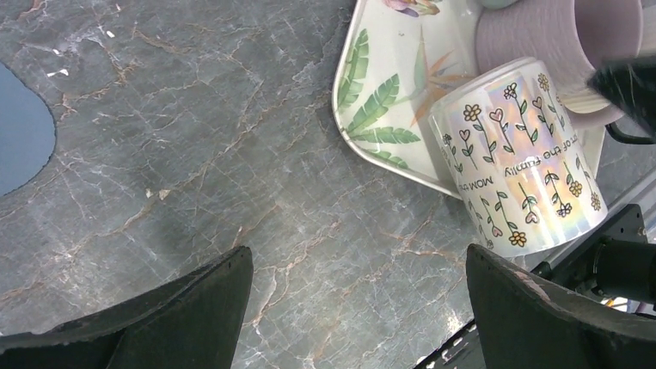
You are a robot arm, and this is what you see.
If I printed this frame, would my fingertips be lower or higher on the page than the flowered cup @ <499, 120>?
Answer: The fingertips are lower in the frame.
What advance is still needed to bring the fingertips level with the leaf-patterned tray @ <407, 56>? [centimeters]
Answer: Approx. 19.5 centimeters.
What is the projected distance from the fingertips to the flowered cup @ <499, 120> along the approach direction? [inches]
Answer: 4.2 inches or so.
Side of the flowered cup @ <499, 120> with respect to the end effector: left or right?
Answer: The answer is right.
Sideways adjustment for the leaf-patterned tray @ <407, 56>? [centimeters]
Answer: About 3.9 centimeters right.
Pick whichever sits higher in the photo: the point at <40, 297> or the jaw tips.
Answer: The jaw tips are higher in the photo.
